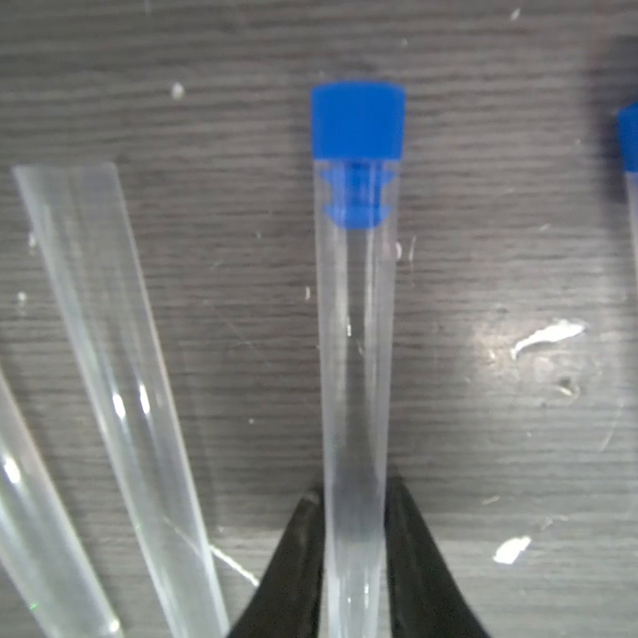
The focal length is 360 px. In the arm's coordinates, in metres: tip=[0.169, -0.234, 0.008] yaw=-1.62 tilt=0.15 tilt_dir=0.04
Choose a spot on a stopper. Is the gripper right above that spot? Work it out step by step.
Stopper: at (357, 119)
Where the gripper would land: (345, 511)
Error right in the picture ≈ 0.002 m
Error up in the picture ≈ 0.087 m
Picture right, in the arm's axes = (cos(yaw), sin(yaw)) = (cos(-1.62), sin(-1.62)) = (-0.049, -0.999)
Picture up, in the arm's axes = (-sin(yaw), cos(yaw)) = (0.999, -0.049)
Move = error right * picture right + error up * picture up = 0.002 * (-0.049, -0.999) + 0.087 * (0.999, -0.049) = (0.087, -0.006) m
New position = tip + move = (0.169, -0.234) + (0.087, -0.006) = (0.256, -0.240) m
Length of the move = sqrt(0.087^2 + (-0.006)^2) = 0.087 m
Lined up (within 0.02 m)? 0.087 >= 0.02, so no
